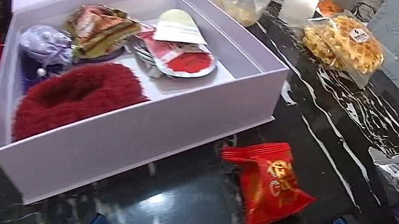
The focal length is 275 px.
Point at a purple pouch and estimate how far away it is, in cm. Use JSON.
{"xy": [44, 45], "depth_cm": 22.8}
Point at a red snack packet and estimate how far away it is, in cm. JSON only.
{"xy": [270, 184], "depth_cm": 17.2}
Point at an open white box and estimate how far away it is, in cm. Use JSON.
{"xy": [138, 141], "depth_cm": 18.2}
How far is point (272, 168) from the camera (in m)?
0.174
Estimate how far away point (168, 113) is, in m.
0.177
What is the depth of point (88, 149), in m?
0.162
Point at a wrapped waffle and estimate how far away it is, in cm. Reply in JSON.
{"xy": [343, 45], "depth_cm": 29.7}
